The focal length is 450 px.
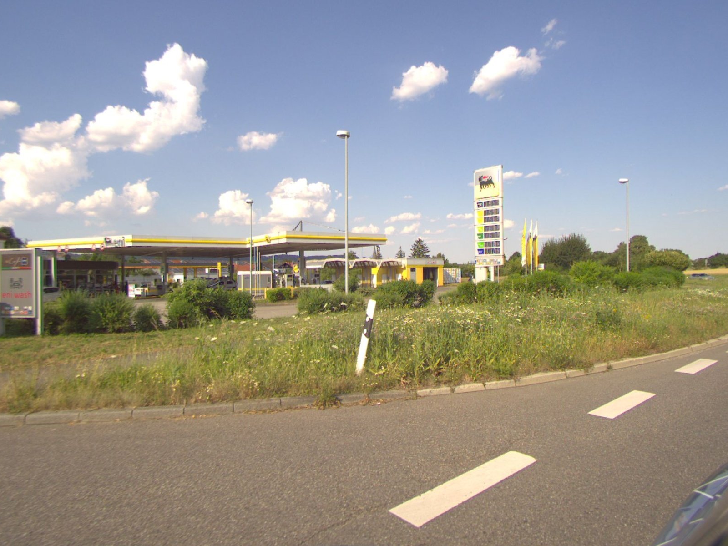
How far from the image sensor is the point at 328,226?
46.4 m

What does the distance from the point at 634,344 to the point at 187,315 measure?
10782mm

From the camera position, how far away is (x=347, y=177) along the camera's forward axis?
19.8 m

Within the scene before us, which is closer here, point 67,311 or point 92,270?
point 67,311

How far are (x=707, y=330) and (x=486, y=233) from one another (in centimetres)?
1436

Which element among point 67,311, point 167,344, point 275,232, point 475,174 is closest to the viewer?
point 167,344

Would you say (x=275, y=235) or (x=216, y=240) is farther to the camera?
(x=216, y=240)

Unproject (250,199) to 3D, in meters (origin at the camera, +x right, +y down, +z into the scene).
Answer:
(-9.35, -5.87, 36.91)

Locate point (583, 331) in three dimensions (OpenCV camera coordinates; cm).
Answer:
(411, 104, 865)

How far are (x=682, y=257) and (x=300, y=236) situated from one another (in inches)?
1714

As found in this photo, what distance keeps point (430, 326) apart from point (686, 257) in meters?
58.3

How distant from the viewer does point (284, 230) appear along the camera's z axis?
129ft

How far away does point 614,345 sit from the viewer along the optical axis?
793 cm

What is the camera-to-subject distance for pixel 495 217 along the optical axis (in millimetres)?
23348

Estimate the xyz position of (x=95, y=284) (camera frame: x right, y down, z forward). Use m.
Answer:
(-30.87, 1.29, 50.78)

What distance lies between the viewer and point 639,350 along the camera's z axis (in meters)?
7.81

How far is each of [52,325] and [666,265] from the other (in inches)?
2145

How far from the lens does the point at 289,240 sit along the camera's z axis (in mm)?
39015

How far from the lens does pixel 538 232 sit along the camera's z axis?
65.3m

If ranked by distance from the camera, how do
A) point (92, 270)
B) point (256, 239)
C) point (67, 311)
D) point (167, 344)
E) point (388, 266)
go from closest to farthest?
1. point (167, 344)
2. point (67, 311)
3. point (256, 239)
4. point (92, 270)
5. point (388, 266)

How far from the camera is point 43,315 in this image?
9.90m

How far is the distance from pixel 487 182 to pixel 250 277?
2631cm

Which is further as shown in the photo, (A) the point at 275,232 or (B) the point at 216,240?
(B) the point at 216,240
